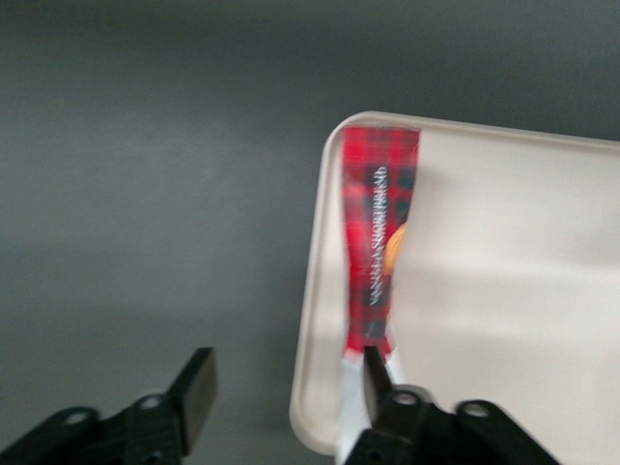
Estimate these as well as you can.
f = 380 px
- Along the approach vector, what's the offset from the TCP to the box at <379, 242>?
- 1.3 inches.
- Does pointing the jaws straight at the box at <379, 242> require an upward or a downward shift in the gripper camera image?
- Up.
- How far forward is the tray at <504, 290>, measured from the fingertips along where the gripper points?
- 5.1 inches.
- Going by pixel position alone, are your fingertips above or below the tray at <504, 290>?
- Below.
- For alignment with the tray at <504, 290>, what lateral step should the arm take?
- 6.4 inches right.
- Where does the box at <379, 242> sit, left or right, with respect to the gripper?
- Right.
